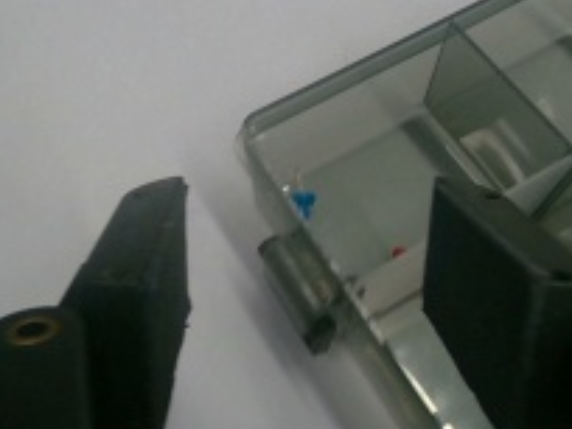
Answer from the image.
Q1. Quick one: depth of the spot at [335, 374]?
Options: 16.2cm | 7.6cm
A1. 16.2cm

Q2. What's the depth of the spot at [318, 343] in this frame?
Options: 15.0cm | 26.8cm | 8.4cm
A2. 15.0cm

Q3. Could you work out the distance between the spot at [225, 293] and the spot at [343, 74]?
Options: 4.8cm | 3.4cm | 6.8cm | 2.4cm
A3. 6.8cm

